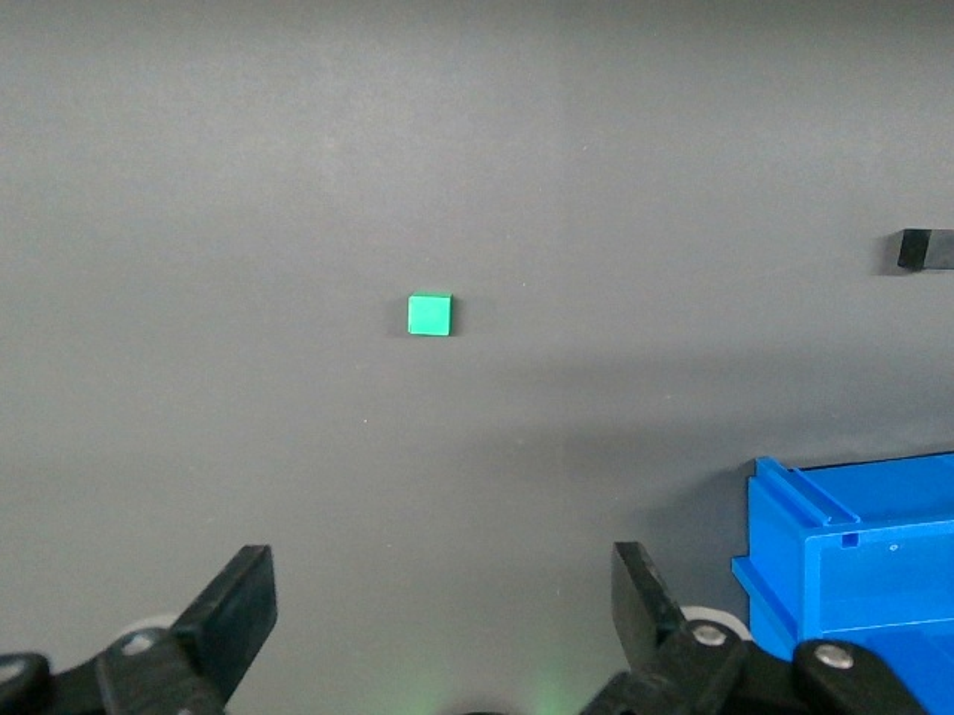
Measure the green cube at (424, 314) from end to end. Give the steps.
True size ≈ 3.9 cm
Endpoints: (409, 314), (450, 314)
Apparent size = 450 − 409 = 41 px
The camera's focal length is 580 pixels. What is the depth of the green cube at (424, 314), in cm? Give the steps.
Depth = focal length × true size ÷ apparent size = 580 × 3.9 ÷ 41 = 55.2 cm
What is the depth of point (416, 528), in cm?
62.3
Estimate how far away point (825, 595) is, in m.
0.63
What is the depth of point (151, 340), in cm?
57.4
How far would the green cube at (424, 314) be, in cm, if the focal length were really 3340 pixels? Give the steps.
Depth = focal length × true size ÷ apparent size = 3340 × 3.9 ÷ 41 = 317.7 cm
